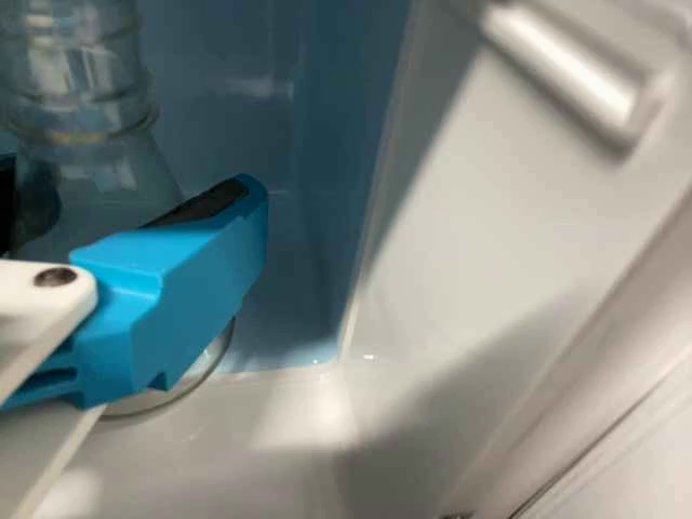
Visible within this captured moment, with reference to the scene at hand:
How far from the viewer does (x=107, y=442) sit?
179 millimetres

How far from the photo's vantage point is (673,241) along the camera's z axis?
0.061 meters

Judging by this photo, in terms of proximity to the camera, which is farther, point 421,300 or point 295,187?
point 295,187

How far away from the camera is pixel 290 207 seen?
0.283m

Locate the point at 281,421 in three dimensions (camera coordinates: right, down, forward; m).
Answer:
(-0.024, 0.066, 0.193)

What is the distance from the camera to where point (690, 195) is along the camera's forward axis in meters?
0.056

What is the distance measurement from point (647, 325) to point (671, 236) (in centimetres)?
1.8

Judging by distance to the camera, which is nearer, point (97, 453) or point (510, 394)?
point (510, 394)

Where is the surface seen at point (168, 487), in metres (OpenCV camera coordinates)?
(-0.062, 0.082, 0.171)

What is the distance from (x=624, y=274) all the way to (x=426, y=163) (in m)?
0.064

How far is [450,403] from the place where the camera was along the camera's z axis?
0.114m

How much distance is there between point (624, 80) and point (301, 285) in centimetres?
19.3

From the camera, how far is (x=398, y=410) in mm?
149

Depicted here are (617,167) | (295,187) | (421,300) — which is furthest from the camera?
(295,187)

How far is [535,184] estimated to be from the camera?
0.080 m

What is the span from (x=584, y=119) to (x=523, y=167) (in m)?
0.015

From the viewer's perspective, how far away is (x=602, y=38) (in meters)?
0.065

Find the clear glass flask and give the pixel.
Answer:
(81,120)
